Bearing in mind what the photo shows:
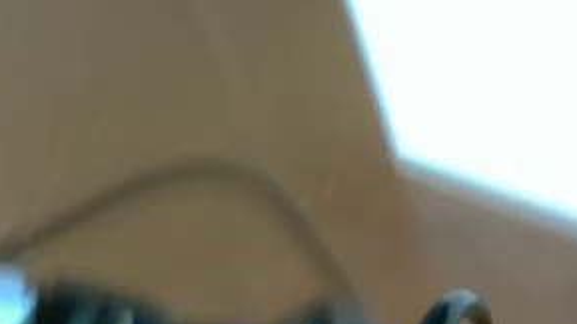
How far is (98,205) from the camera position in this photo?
3.022ft

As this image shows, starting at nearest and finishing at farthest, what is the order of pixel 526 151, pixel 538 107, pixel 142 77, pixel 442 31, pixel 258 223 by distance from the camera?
pixel 538 107 < pixel 526 151 < pixel 442 31 < pixel 142 77 < pixel 258 223

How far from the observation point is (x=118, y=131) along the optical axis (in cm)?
89.5

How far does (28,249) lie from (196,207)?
222 mm

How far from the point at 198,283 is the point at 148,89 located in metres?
0.297

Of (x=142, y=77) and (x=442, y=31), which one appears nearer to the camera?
(x=442, y=31)

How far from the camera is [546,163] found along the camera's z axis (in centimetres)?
73.9

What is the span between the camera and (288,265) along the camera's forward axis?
981 millimetres

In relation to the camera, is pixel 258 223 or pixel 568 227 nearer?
pixel 568 227

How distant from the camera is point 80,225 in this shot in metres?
0.919

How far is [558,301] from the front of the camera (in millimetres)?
681

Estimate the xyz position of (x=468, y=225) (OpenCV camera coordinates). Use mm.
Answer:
(259, 90, 902)

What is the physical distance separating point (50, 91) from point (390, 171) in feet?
1.801

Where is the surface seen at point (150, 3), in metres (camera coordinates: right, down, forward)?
(-0.164, -0.195, 0.844)

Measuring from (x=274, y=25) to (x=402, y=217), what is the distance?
34.2 centimetres

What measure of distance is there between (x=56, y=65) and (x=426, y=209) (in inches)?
21.51

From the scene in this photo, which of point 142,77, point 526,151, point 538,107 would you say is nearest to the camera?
point 538,107

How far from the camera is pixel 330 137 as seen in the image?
1030 millimetres

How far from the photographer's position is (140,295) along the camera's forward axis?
974 millimetres

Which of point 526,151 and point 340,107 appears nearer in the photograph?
point 526,151

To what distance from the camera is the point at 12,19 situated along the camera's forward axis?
794 mm

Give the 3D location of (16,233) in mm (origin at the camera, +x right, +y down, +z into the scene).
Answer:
(-342, 93, 888)

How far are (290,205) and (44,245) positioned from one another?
0.345 metres
